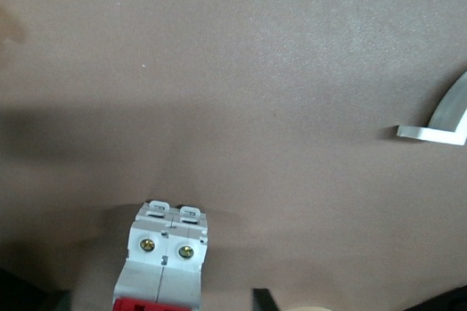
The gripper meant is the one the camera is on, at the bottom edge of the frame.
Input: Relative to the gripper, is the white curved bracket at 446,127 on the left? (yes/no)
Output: No
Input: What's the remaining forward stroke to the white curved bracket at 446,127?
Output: Ignoring sideways offset, the white curved bracket at 446,127 is ahead of the fingertips along the gripper's axis by 0.8 cm.
